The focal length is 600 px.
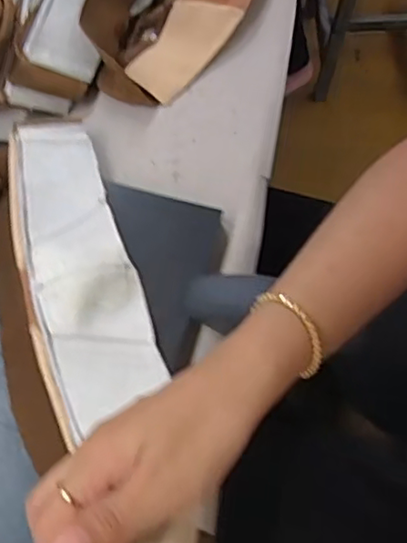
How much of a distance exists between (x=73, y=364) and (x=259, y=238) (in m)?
0.185

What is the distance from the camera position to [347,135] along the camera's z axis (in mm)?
1449

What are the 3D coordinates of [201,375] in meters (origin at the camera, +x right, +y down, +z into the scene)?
(-0.002, 0.047, 0.315)

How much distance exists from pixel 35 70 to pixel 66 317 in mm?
244

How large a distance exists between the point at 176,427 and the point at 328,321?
10.7 cm

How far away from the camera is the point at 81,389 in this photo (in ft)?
1.438

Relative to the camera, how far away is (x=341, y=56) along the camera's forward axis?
1.452m

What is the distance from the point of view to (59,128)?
52.6cm

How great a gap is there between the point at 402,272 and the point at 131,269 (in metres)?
0.200

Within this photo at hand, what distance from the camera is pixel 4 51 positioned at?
0.526 meters

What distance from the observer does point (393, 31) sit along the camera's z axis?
4.643 ft

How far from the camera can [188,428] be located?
0.301m

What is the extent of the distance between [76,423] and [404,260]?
23.6cm

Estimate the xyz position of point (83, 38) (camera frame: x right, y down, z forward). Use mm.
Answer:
(-121, -234, 566)

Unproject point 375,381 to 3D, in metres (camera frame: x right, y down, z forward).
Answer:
(0.170, 0.101, 0.667)

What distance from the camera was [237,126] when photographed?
566 mm

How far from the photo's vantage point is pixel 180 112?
1.870 feet

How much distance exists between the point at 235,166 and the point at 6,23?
256mm
